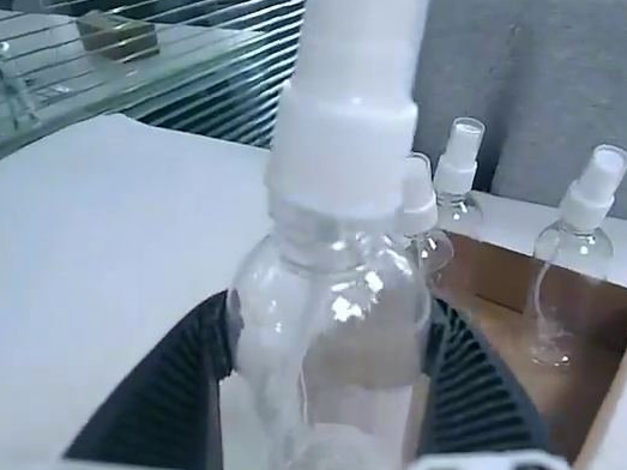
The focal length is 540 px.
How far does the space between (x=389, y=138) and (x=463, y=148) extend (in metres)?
0.23

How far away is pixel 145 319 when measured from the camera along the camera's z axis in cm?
43.0

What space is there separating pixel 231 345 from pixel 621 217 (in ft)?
1.51

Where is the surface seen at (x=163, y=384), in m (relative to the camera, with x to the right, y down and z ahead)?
(-0.025, 0.025, 0.095)

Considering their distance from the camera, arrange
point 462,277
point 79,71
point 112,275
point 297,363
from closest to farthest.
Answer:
point 297,363 → point 462,277 → point 112,275 → point 79,71

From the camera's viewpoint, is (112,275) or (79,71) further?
(79,71)

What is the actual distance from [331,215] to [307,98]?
0.02 meters

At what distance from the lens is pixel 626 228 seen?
0.47 meters

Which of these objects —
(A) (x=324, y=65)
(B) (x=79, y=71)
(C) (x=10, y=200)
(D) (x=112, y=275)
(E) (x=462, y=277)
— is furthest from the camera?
(B) (x=79, y=71)

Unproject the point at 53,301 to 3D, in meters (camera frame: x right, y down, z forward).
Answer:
(-0.214, 0.055, 0.463)

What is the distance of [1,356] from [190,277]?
5.72 inches

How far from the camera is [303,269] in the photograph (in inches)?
4.19

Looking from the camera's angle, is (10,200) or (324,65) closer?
(324,65)

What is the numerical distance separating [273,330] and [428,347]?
36 mm

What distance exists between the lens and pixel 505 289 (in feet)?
1.28

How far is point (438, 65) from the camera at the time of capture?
48.0 cm

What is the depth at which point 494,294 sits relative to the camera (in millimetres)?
396

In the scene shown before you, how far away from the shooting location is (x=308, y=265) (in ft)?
0.35

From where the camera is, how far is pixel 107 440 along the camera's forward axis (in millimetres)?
81

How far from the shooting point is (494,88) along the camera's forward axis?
1.511ft

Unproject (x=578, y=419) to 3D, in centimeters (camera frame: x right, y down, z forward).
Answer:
(15.7, 10.9, 31.3)

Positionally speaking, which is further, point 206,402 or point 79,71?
point 79,71

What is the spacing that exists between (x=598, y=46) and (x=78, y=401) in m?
0.44
